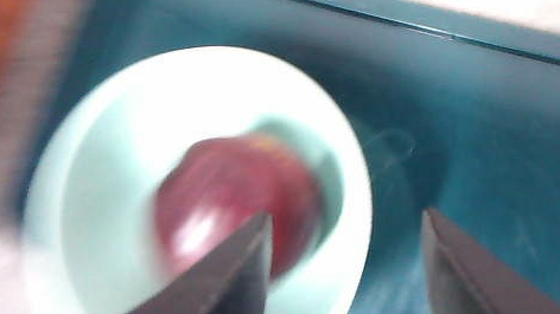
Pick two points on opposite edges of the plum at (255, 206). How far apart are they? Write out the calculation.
Real size ≈ 6.0 cm
Endpoints: (155, 200), (320, 211)
Apparent size = √((320 − 155)² + (211 − 200)²) = 165 px
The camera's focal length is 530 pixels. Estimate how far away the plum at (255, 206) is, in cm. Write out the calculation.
Distance = focal length × real size / apparent size = 530 × 6.0 / 165 = 19.3 cm
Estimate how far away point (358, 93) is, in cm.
23.5
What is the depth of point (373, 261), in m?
0.219
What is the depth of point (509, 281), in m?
0.089
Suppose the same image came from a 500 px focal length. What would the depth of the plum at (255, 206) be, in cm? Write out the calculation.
Distance = focal length × real size / apparent size = 500 × 6.0 / 165 = 18.2 cm
